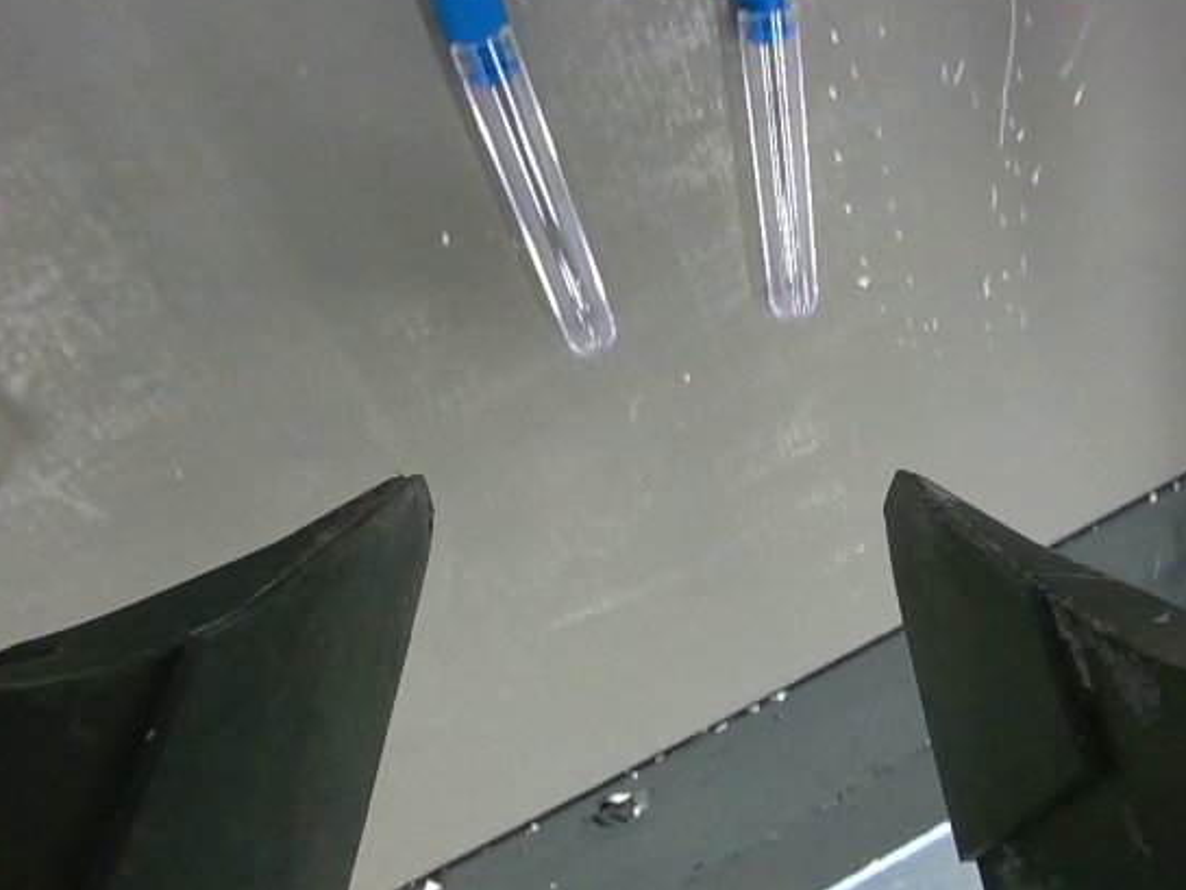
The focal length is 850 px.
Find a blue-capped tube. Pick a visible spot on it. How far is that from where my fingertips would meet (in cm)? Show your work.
Where the fingertips would meet: at (654, 498), depth ≈ 14.9 cm
Blue-capped tube: at (471, 7), depth ≈ 16.3 cm
Ahead = object depth - fingertip depth = 16.3 - 14.9 = 1.4 cm
Right of the fingertips ≈ -3.5 cm
Down from the fingertips ≈ -9.2 cm
Straight-line distance = √(ahead² + right² + down²) = √(1.4² + (-3.5)² + (-9.2)²) = 9.9 cm
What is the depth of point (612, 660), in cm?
26.3
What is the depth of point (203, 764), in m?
0.077
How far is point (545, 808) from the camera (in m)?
0.283
